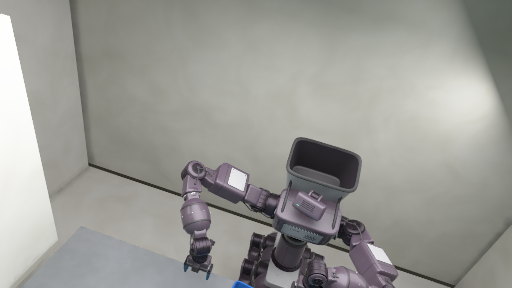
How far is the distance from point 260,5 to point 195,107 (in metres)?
0.945

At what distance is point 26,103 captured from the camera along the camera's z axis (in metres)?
1.241

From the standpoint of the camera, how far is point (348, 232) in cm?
153.8

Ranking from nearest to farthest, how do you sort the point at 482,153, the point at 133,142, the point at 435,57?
1. the point at 435,57
2. the point at 482,153
3. the point at 133,142

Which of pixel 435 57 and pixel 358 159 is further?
pixel 435 57

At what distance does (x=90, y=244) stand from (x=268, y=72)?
153.3 cm

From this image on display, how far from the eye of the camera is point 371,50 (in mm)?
2073

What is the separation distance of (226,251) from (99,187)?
133.9cm

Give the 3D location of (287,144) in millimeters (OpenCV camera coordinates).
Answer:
(249, 4, 2578)

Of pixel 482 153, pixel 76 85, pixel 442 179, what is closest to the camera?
pixel 482 153

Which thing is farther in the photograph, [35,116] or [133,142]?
[133,142]

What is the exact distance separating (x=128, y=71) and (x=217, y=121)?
81.3cm

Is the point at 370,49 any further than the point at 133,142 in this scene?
No

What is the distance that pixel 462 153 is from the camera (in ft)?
7.420

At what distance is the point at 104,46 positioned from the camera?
254.6 centimetres

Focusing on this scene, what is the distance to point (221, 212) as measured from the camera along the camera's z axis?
305.7 centimetres

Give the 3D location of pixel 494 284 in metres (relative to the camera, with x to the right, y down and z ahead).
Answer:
(1.743, 1.027, 2.381)

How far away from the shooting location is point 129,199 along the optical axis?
2.972 meters

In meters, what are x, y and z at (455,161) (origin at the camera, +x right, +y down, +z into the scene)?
(1.410, 0.124, 2.303)

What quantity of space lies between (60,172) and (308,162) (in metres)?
2.280

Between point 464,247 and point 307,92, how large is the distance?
1.826 metres

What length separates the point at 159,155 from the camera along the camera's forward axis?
297.7 centimetres

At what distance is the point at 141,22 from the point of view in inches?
93.23
